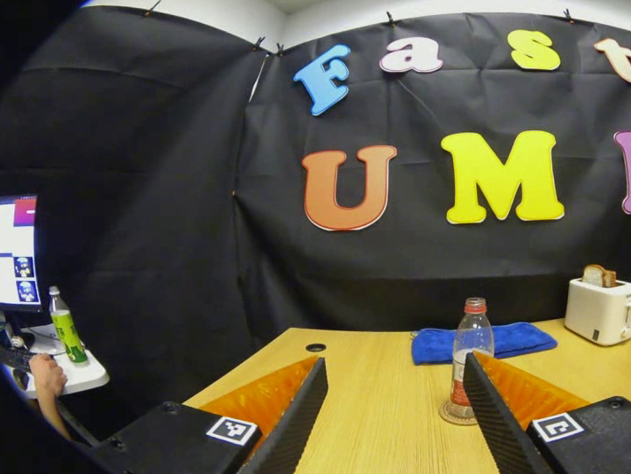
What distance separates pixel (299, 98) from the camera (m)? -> approximately 0.915 meters
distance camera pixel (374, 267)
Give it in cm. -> approximately 72.7 centimeters
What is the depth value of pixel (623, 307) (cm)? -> approximately 28.7 centimeters
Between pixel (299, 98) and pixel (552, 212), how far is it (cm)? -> approximately 92.8 centimeters
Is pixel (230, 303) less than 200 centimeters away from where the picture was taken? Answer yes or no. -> yes
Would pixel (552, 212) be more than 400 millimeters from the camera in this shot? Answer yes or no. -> yes
